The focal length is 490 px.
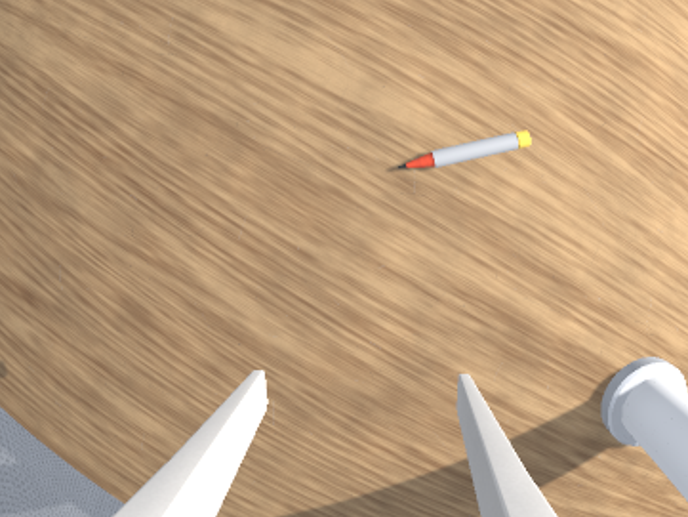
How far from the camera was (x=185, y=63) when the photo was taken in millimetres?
398

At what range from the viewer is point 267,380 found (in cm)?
43.5

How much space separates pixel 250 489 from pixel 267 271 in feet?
0.753

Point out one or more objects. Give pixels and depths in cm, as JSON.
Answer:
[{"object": "marker", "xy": [471, 151], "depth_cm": 37.2}]

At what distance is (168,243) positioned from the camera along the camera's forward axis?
1.394 ft

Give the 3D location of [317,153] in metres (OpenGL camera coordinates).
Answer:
(-0.023, 0.087, -0.399)

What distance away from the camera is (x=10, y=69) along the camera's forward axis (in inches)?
16.47

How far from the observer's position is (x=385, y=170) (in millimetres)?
395

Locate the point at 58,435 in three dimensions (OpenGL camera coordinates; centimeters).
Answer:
(-33.5, -20.8, -47.8)

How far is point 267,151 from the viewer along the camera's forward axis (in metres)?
0.403

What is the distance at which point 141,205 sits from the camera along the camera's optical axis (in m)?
0.422

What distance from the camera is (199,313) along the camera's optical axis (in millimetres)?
432
